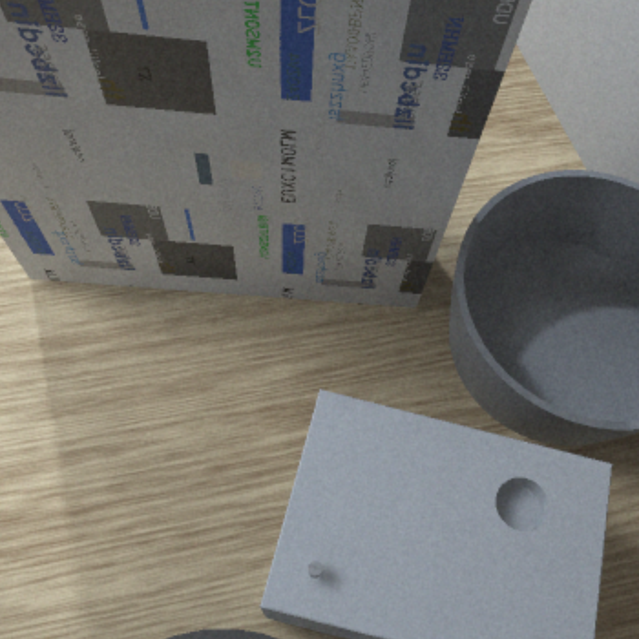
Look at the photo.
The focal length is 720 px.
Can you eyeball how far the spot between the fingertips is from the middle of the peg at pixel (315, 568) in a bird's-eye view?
about 0.031 metres
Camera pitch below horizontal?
about 64°
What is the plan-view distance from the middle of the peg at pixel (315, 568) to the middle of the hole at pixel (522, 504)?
about 0.067 metres
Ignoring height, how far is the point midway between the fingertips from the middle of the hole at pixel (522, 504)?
about 0.078 metres
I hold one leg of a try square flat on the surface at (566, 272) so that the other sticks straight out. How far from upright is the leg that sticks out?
about 0°
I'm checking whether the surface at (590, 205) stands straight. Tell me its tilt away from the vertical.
about 8°
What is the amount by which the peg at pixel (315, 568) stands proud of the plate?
about 0.007 metres
